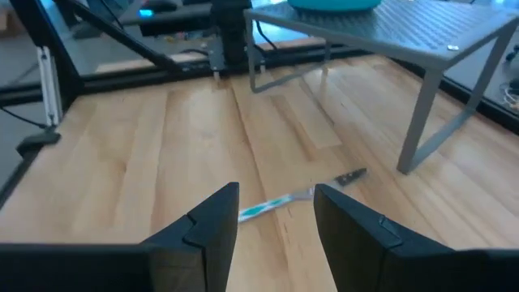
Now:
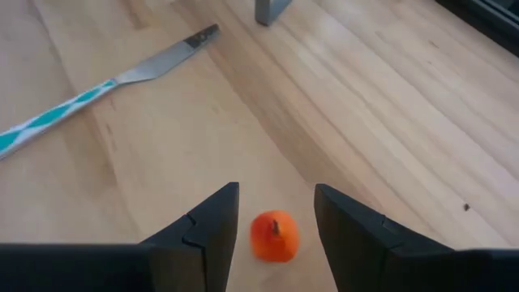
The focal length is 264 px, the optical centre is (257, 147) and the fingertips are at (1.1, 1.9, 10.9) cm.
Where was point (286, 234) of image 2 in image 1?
out of view
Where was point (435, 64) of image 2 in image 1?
out of view
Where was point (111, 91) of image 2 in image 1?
[289, 202]
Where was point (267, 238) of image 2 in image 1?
out of view
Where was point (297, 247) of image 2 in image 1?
out of view
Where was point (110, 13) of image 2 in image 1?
[291, 147]
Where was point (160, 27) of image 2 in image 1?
[323, 162]
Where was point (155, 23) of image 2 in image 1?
[319, 159]
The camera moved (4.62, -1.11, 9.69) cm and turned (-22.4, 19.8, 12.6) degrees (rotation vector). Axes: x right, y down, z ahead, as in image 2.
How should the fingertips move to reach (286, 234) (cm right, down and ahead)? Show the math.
Same point in image 1: out of view, so can't triangulate
Estimated depth ~ 14.6 cm
Right of the camera = (x - centre x) * depth / focal length = (286 - 257) * 14.6 / 264 = 1.6 cm
Down from the camera = (y - centre y) * depth / focal length = (234 - 147) * 14.6 / 264 = 4.8 cm
Offset = (right, down, depth) - fingertips = (1.6, 4.8, 14.6) - (1.1, 1.9, 10.9) = (0.5, 2.9, 3.7) cm
Would the fingertips close on that exact spot? no
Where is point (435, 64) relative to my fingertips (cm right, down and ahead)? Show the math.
Same point in image 1: out of view, so can't triangulate
Estimated depth ~ 25.7 cm
Right of the camera ~ 17.6 cm
Down from the camera ~ -8.2 cm
Offset = (right, down, depth) - fingertips = (17.6, -8.2, 25.7) - (1.1, 1.9, 10.9) = (16.5, -10.1, 14.8) cm
Would the fingertips close on that exact spot? no
